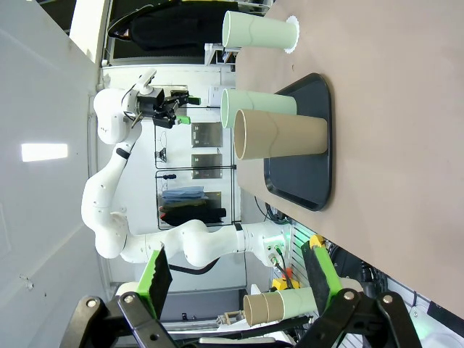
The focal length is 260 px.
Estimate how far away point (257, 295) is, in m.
0.666
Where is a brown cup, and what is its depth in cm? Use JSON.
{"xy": [283, 137], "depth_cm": 41.3}
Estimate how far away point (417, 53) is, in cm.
22.9
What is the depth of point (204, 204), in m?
4.495
